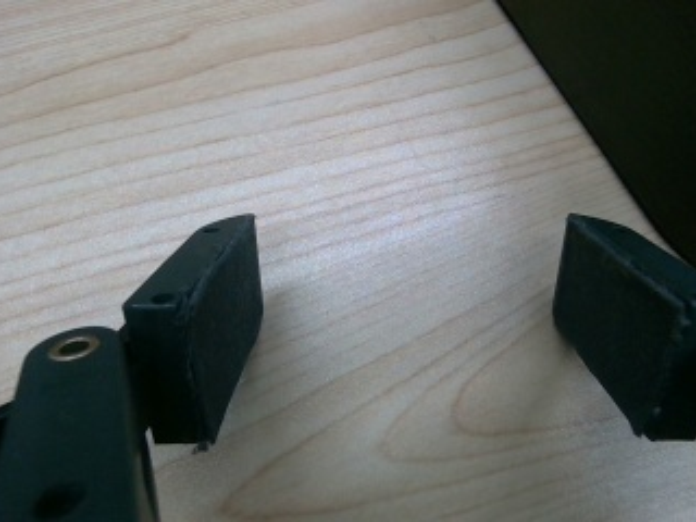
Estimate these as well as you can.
Depth check: which is nearer the camera, pixel (131,251) or pixel (370,464)? pixel (370,464)
For this image, is the camera closer to pixel (649,490) or not, when compared with pixel (353,135)? (Y/N) Y
Pixel (655,83) further away than pixel (423,164)? (Y/N) N
How far is pixel (423,205) from where the picture was taken, in inches? A rough figure will do. 5
What distance separates pixel (423,205) from pixel (655,83), in inches? A rough figure will do. 2
Roughly how far is pixel (353,135) from pixel (370,464) in the actual scene, in inches? A rough figure will do. 3
